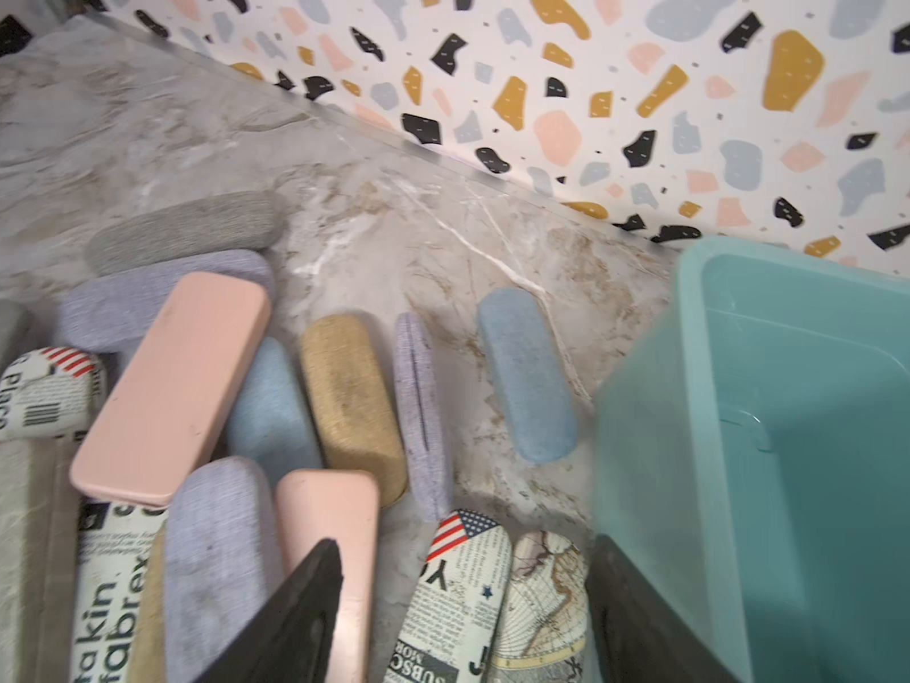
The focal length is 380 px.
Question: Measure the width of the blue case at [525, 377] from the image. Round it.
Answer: 0.07 meters

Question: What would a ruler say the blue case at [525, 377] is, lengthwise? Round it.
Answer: 0.16 meters

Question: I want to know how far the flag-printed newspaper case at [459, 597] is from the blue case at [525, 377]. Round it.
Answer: 0.16 meters

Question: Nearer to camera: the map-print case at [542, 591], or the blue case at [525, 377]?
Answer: The map-print case

